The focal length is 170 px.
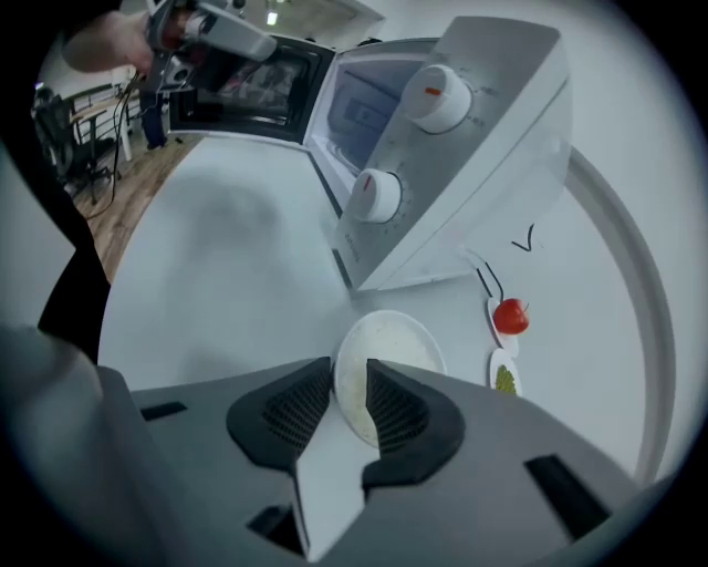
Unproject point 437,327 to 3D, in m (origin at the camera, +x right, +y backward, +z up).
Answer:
(0.120, -0.216, -0.067)

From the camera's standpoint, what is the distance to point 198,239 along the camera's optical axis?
5.46 inches

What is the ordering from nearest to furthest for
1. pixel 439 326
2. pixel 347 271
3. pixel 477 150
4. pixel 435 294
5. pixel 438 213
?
1. pixel 477 150
2. pixel 438 213
3. pixel 347 271
4. pixel 439 326
5. pixel 435 294

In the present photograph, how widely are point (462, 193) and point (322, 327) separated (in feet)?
0.503

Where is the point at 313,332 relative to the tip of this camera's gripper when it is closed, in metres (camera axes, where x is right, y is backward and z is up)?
(-0.028, -0.040, 0.005)

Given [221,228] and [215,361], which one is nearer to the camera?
[215,361]

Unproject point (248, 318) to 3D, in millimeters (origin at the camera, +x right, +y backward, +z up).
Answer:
(-89, -128, -33)

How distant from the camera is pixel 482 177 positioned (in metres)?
0.076

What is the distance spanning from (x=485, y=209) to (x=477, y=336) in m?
0.242

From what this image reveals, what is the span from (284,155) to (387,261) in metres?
0.368

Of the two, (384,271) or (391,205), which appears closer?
(391,205)

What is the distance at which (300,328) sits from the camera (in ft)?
0.470

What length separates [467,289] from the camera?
319 millimetres

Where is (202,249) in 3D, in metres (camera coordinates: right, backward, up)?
(-0.153, -0.137, 0.031)

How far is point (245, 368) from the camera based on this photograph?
107 mm

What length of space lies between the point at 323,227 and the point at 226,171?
0.202m

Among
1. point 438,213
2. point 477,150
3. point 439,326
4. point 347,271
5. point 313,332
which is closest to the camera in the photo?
point 477,150

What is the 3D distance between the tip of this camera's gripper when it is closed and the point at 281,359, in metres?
0.054

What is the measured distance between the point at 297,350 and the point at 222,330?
2.52 inches

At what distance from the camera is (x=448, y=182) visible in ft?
0.253

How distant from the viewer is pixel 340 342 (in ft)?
0.497

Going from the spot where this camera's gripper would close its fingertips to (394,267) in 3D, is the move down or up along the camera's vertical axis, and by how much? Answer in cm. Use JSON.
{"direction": "up", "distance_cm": 6.4}

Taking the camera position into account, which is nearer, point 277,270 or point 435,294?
point 277,270

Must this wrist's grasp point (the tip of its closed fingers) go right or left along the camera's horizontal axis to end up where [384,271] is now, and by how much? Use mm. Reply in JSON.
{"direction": "right", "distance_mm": 36}

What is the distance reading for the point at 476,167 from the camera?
0.069 m

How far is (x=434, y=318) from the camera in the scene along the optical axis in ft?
0.731

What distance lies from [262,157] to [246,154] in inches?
1.43
